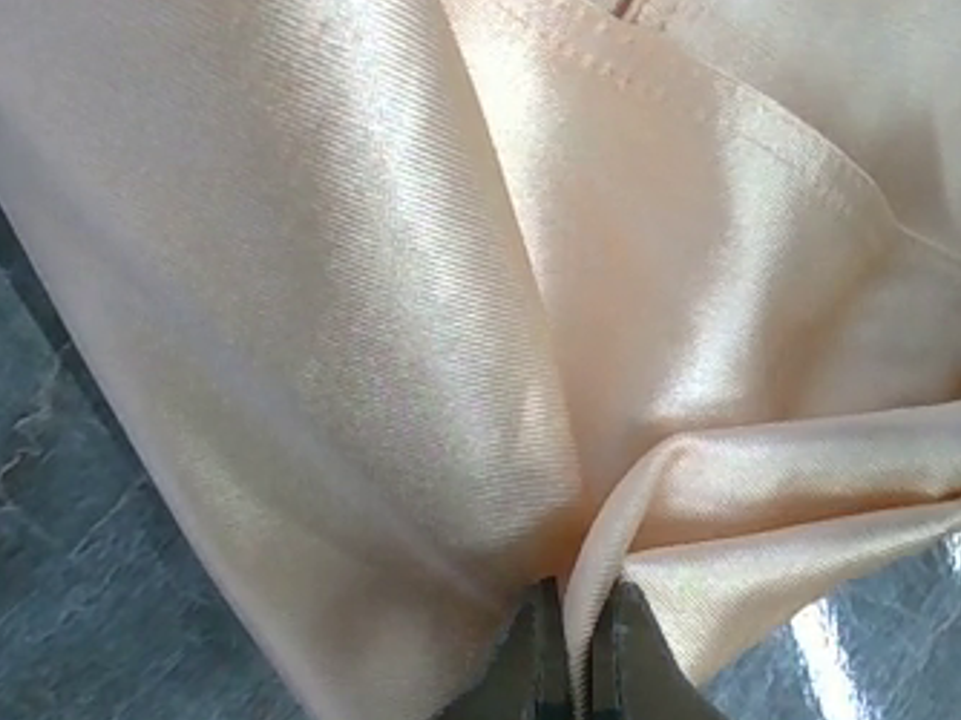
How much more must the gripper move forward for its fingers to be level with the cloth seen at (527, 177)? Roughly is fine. 2 inches forward.
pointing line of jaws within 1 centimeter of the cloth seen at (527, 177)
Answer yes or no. no
